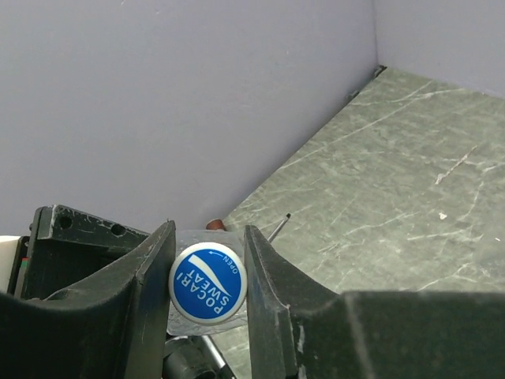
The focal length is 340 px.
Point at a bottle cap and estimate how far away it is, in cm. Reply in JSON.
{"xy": [208, 275], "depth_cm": 11.8}
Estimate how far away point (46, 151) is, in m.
0.53
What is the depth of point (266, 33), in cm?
63.5
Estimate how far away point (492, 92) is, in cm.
65.3
